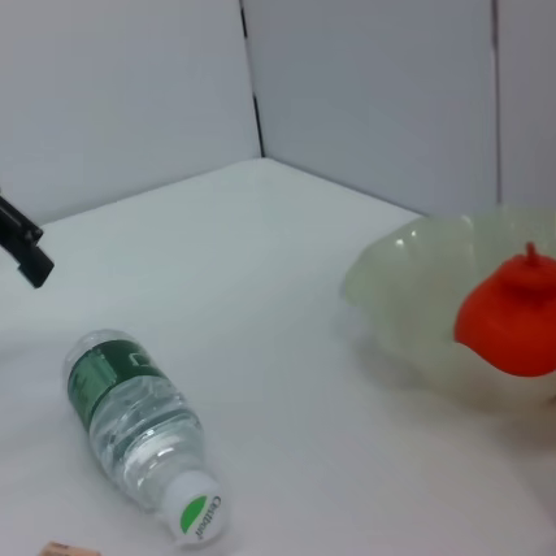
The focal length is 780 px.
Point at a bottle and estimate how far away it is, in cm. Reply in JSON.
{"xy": [143, 426], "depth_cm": 43.6}
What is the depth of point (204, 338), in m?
0.615
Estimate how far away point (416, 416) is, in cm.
48.3
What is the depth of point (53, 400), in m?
0.571
